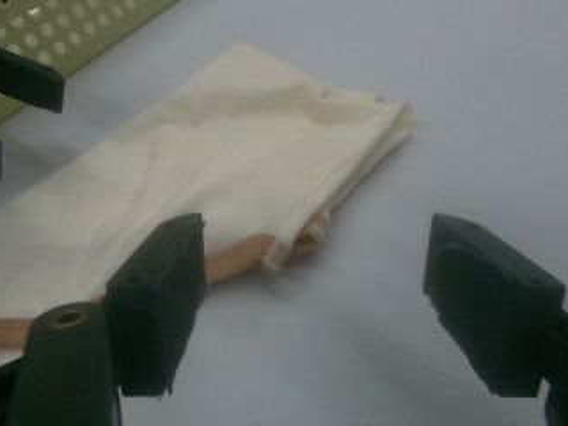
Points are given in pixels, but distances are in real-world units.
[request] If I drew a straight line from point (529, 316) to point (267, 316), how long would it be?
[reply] About 0.107 metres.
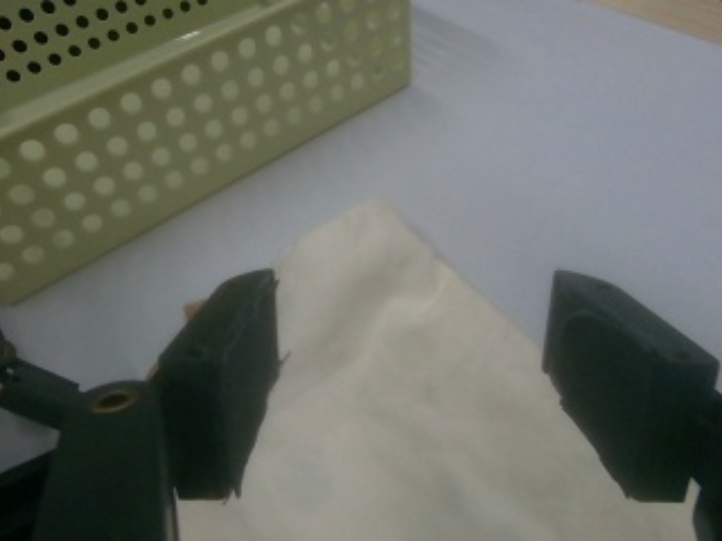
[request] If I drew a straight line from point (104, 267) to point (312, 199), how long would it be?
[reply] About 0.114 metres.
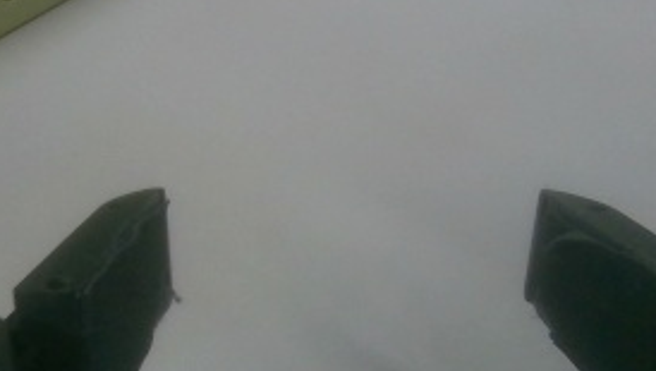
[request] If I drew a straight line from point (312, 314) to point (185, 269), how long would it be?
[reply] About 0.052 metres.
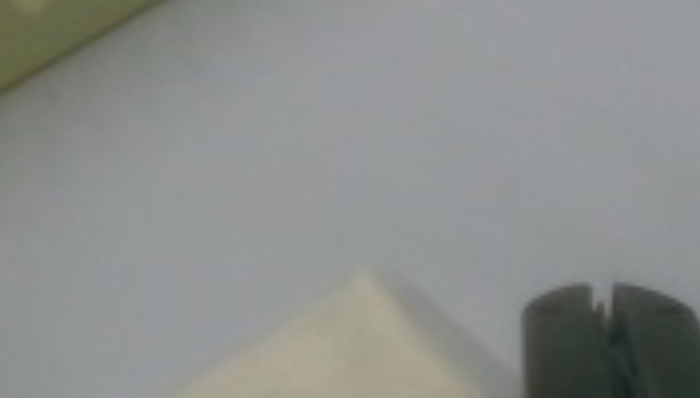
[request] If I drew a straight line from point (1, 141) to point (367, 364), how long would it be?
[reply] About 0.135 metres.
